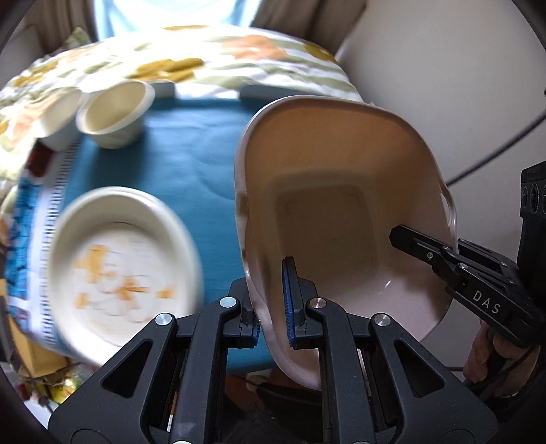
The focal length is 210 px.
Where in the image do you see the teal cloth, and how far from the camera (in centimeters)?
(177,150), 26.7 centimeters

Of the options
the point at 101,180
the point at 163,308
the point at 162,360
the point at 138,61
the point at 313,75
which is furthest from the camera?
the point at 313,75

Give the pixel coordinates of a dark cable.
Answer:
(495, 154)

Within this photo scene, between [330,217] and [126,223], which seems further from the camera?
[126,223]

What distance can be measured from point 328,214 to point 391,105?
34.75 inches

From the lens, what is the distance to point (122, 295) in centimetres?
16.3

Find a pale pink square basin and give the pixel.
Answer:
(328, 191)

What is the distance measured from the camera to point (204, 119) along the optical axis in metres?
0.298

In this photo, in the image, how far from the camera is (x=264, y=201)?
137mm

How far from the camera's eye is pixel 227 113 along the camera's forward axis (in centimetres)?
31.3

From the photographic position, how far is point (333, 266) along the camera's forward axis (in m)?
0.149

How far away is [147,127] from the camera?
26.5 centimetres

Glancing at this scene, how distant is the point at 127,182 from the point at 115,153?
6.0 centimetres

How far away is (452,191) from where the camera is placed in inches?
19.54

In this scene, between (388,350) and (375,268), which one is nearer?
(388,350)

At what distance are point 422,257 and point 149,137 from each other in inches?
13.94

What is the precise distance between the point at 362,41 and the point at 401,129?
117.3cm

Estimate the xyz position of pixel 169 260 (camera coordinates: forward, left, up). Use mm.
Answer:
(184, 102, -48)

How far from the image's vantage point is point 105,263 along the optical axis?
0.169 m

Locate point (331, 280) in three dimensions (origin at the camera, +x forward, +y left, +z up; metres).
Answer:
(0.145, -0.042, -0.052)
